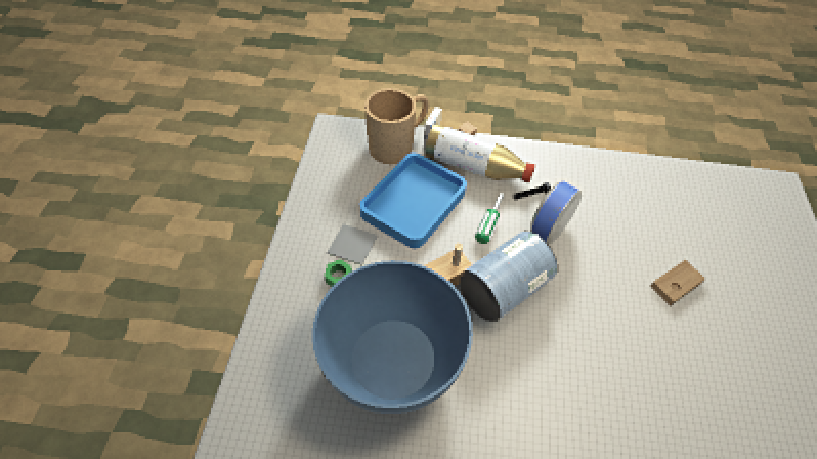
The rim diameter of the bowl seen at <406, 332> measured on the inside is 6.5 inches.
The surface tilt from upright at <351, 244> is 90°.
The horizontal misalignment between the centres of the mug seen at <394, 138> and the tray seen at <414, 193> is 4.6 inches.
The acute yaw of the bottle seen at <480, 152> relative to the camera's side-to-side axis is 24°.
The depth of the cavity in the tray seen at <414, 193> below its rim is 0.7 inches.
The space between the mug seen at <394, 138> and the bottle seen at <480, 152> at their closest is 0.9 inches.
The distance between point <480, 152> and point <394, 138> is 5.1 inches.
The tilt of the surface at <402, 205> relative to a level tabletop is 0°.
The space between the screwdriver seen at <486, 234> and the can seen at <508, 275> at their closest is 1.3 inches.
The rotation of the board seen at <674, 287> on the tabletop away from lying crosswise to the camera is 33°.
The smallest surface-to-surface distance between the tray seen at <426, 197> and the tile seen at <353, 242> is 0.4 inches.
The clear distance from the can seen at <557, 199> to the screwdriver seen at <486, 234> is 1.8 inches.
